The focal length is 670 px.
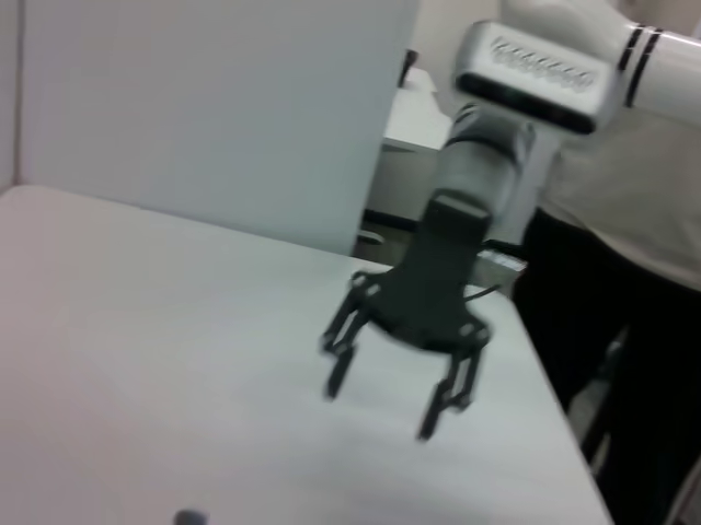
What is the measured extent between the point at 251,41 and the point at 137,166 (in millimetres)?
187

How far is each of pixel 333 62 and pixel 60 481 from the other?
1.528ft

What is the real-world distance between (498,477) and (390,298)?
0.19 m

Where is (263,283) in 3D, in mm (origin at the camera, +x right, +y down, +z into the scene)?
(-81, 19, 679)

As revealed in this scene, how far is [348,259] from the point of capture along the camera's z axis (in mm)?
778

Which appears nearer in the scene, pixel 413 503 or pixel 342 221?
pixel 413 503

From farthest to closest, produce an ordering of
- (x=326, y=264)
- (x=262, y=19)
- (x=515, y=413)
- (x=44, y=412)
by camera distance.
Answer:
(x=326, y=264), (x=262, y=19), (x=515, y=413), (x=44, y=412)

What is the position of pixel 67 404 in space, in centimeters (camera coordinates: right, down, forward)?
(-19.0, 9.6, 46.3)

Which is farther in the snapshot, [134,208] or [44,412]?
[134,208]

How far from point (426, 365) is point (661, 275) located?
0.44 m

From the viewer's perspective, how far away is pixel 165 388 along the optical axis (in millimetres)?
502

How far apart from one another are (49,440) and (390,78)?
467 mm

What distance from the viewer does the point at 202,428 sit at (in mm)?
473

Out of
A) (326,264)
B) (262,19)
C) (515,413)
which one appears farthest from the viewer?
(326,264)

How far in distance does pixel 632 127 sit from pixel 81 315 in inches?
26.78

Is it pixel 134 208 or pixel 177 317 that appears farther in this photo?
pixel 134 208

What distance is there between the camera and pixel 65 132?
0.71m

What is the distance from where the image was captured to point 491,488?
491 millimetres

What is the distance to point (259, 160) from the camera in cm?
73.2

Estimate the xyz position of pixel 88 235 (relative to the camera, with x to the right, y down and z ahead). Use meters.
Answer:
(-0.257, -0.030, 0.678)

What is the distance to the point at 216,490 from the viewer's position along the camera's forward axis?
42.8 cm

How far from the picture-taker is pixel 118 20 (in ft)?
2.16

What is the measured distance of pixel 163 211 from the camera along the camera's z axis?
760 millimetres
